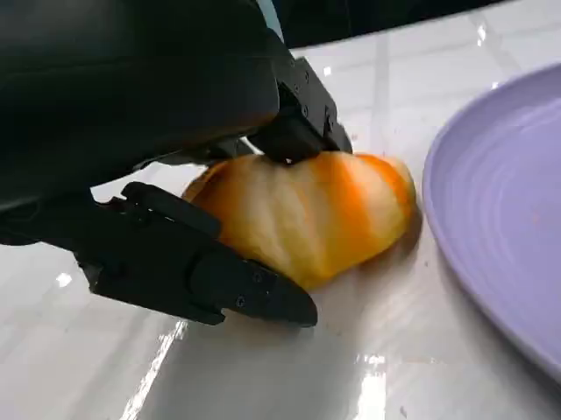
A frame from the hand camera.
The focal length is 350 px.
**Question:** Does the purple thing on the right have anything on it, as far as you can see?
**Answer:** No, it looks empty

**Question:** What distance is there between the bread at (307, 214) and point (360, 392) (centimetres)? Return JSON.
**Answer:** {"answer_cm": 6.3}

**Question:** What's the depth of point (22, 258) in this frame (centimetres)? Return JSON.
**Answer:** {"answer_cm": 23.7}

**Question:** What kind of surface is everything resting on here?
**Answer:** A shiny white surface

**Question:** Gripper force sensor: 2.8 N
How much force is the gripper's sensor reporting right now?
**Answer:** The gripper's force sensor reads 2.8 N.

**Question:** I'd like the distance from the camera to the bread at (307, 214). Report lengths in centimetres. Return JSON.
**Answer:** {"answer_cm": 12.8}

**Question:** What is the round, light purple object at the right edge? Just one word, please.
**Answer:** Plate

